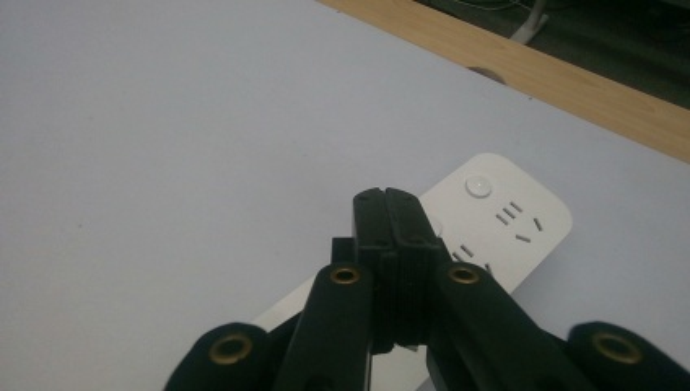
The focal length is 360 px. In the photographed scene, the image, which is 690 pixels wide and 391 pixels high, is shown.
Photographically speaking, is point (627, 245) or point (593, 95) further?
point (593, 95)

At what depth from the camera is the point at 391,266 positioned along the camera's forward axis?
0.076m

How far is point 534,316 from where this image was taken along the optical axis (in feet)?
0.627

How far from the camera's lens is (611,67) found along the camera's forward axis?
119.7cm

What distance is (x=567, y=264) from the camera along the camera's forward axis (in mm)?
207

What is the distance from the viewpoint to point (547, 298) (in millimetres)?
196

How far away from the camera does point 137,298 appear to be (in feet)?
0.632

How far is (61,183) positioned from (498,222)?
0.273 m

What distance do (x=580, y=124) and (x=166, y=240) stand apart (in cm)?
30.0

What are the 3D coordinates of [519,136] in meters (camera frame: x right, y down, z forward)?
(0.128, -0.043, 0.258)

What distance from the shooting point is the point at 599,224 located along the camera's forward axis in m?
0.221

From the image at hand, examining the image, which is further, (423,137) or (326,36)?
(326,36)

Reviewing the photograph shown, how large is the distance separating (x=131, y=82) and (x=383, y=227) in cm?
28.4

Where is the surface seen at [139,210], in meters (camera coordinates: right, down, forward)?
(-0.129, 0.010, 0.222)

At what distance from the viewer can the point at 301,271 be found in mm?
202

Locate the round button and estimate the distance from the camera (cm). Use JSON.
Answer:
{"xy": [479, 186], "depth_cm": 19.7}

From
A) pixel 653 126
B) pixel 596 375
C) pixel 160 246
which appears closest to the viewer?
pixel 596 375

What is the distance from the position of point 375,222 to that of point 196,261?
153mm
